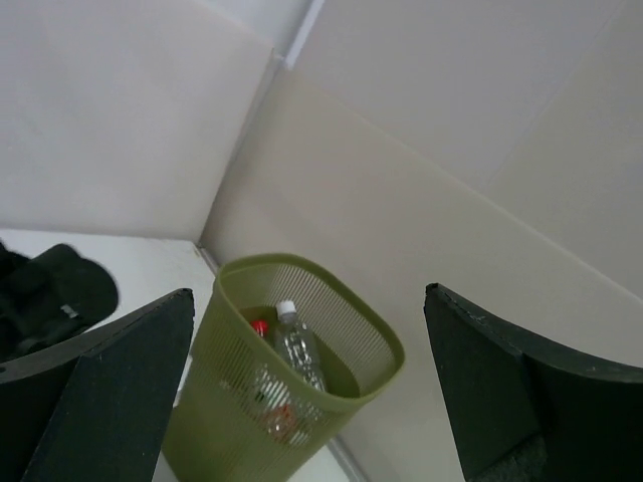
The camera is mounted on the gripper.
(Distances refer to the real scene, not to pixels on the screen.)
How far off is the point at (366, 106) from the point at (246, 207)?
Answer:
41.5 cm
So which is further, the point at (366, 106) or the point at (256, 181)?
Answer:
the point at (256, 181)
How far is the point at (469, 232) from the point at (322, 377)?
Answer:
32.6 cm
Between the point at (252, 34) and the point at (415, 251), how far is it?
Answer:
61.1 cm
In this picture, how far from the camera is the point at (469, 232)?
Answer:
63.8 cm
